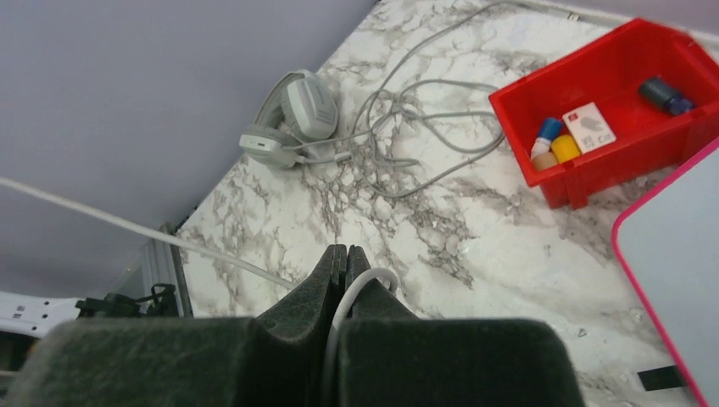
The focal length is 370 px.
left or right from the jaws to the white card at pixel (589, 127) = Right.
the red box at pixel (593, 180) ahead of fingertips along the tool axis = 14.5 centimetres.
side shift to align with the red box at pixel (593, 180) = 21.2 centimetres right.
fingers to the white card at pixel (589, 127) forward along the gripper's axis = 21.4 centimetres.
